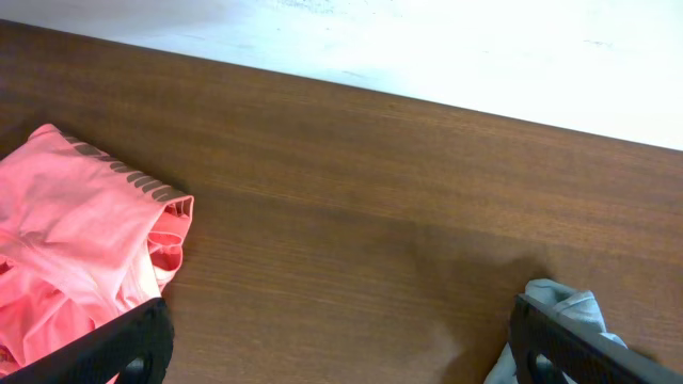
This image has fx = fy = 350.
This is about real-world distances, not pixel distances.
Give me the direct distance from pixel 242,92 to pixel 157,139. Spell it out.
eleven centimetres

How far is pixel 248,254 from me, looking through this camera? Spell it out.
thirty-six centimetres

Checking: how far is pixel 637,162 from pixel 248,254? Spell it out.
forty-nine centimetres

